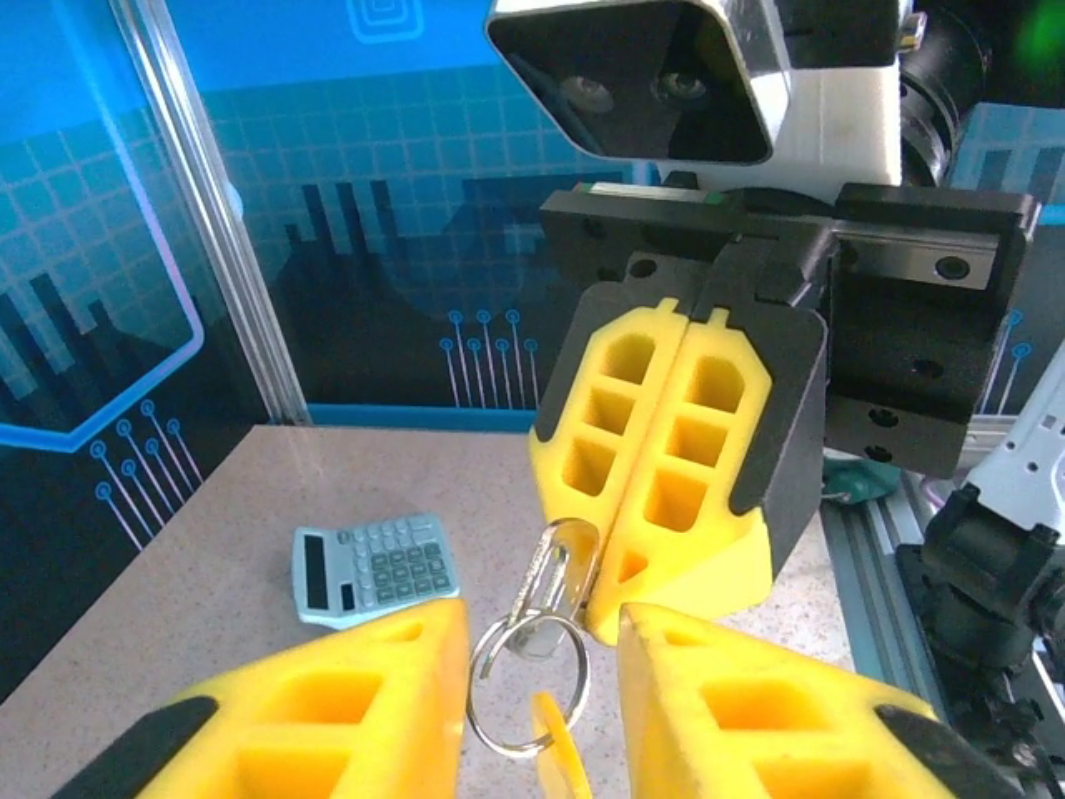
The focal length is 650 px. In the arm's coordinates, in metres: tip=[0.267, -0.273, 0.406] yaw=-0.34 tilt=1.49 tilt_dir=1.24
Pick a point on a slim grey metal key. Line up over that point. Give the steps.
Slim grey metal key: at (561, 563)
Where the gripper would land: below the image
Gap right in the image ≈ 0.003 m
Gap up in the image ≈ 0.020 m
Image right, in the arm's axes = (cos(yaw), sin(yaw)) = (cos(-0.34), sin(-0.34)) = (0.943, -0.333)
Image up, in the arm's axes = (-sin(yaw), cos(yaw)) = (0.333, 0.943)
Move = gap right * image right + gap up * image up = 0.003 * (0.943, -0.333) + 0.020 * (0.333, 0.943) = (0.009, 0.018) m
Target = tip + move = (0.267, -0.273) + (0.009, 0.018) = (0.276, -0.255) m
Distance to move = sqrt(0.009^2 + 0.018^2) = 0.02012 m
Already lined up (within 0.02 m)? 0.02012 >= 0.02, so no
